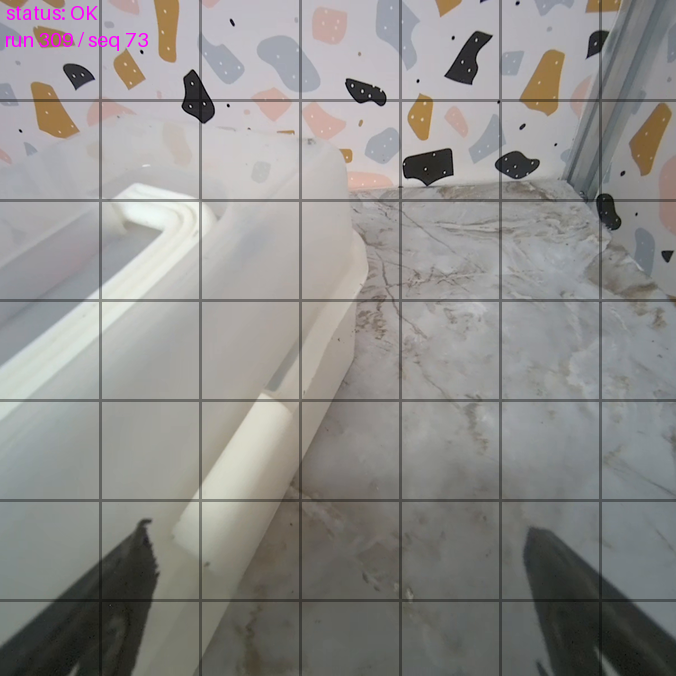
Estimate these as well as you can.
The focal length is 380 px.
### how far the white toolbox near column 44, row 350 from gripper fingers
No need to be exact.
9 cm

